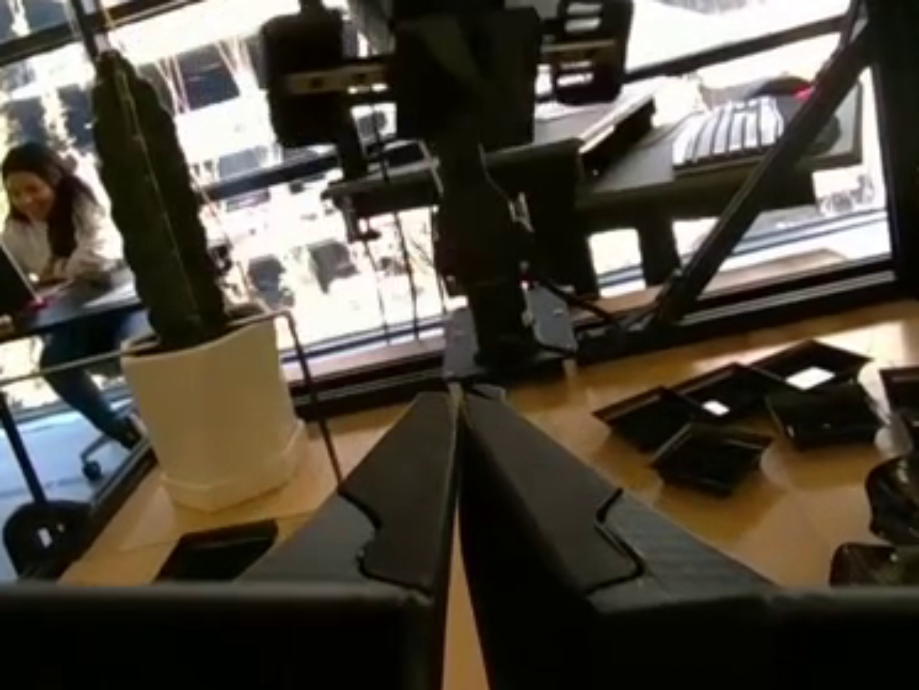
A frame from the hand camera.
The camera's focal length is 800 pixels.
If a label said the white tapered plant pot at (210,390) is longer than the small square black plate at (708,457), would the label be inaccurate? No
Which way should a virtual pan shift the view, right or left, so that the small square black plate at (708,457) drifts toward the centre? Right
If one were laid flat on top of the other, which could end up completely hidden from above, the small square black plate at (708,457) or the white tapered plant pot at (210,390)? The small square black plate
